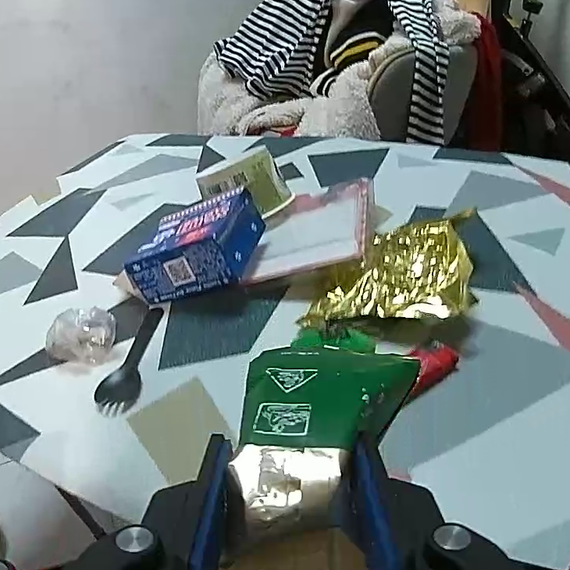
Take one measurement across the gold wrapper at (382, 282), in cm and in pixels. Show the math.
Physical size ~ 11.4 cm
Edges: (311, 299), (472, 262)
Size in the image = sqrt((472 - 311)**2 + (299 - 262)**2) = 165 px
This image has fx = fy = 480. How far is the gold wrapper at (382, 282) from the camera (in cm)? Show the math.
Distance = focal length * physical size / size in the image = 480 * 11.4 / 165 = 33.2 cm
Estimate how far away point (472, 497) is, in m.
0.203
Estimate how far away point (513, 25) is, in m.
0.941
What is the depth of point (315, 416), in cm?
11.4
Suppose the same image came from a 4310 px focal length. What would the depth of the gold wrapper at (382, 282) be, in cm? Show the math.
Distance = focal length * physical size / size in the image = 4310 * 11.4 / 165 = 297.8 cm
